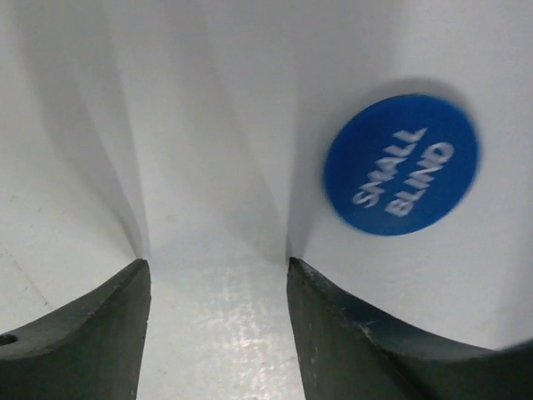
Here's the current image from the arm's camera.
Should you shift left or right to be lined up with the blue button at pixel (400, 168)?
right
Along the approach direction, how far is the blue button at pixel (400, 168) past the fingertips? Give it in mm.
11 millimetres
